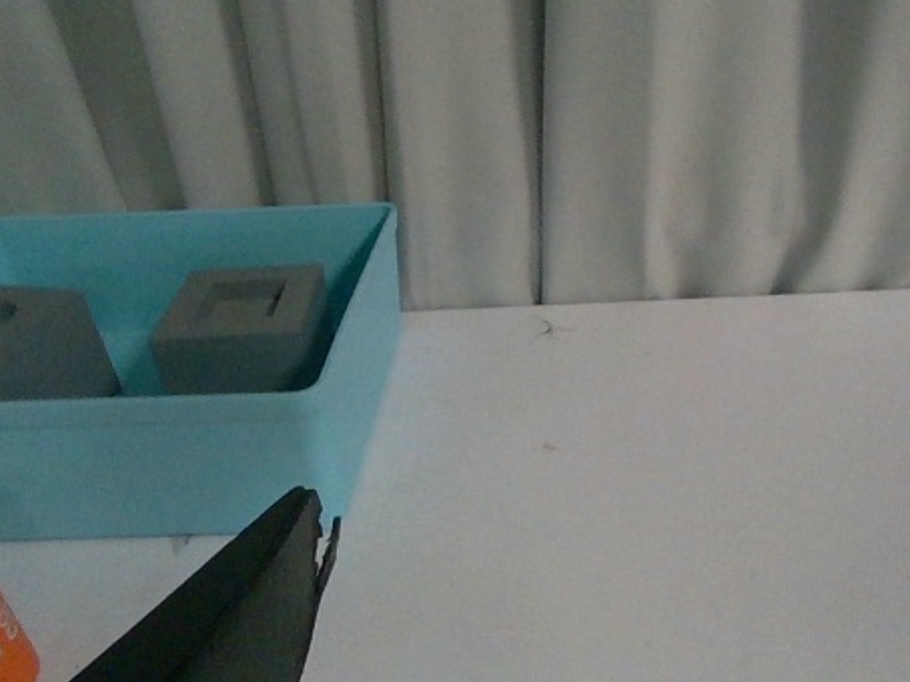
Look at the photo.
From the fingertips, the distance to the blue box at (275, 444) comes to 34 centimeters.
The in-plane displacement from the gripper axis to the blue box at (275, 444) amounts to 15 centimeters left and 19 centimeters down.
